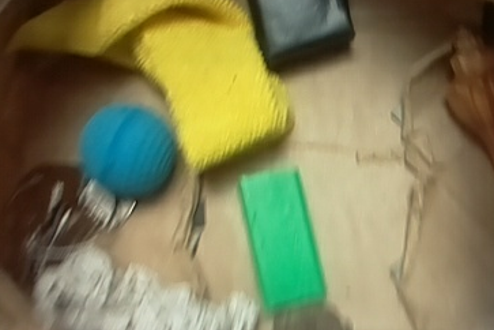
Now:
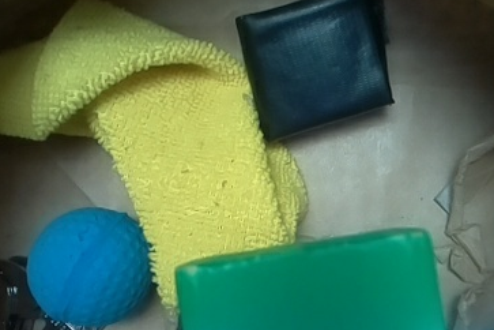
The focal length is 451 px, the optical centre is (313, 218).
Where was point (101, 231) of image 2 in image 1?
[143, 112]
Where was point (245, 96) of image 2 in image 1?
[249, 32]
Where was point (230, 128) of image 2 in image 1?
[238, 49]
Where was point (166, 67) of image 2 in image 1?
[193, 9]
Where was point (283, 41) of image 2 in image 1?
out of view
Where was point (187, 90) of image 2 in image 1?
[205, 29]
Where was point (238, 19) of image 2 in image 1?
out of view
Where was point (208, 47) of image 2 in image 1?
out of view
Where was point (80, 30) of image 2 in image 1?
out of view
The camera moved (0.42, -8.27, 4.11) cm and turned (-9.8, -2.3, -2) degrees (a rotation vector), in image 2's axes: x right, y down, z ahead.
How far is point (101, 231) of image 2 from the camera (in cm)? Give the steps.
In image 1: (143, 112)
Lens distortion: small
Corrected for the turn = (143, 112) rotated by (9.8, 2.3, 2) degrees = (160, 23)
Disparity in y = 23 − 231 = -208 px
Pixels from centre = 23 − 218 = -195 px
Depth = (focal length × move down − pixels from centre × move ahead) ÷ disparity = (451 × (-8.27) − (-195) × 4.11) ÷ (-208) = (-3729.77 − (-801.45)) ÷ (-208) = -2928.32 ÷ (-208) = 14.1 cm
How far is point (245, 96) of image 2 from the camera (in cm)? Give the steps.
In image 1: (249, 32)
Lens distortion: small
Corrected for the turn = (249, 32) rotated by (9.8, 2.3, 2) degrees = (271, -67)
Disparity in y = -67 − 96 = -163 px
Pixels from centre = -67 − 218 = -285 px
Depth = (focal length × move down − pixels from centre × move ahead) ÷ disparity = (451 × (-8.27) − (-285) × 4.11) ÷ (-163) = (-3729.77 − (-1171.35)) ÷ (-163) = -2558.42 ÷ (-163) = 15.7 cm
